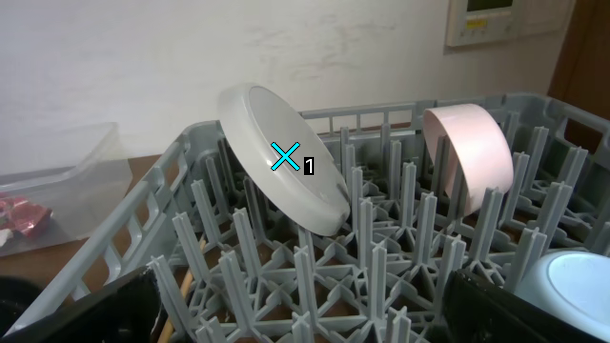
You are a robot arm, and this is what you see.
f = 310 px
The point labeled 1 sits one hundred seventy-nine millimetres from the gripper's fingertips.
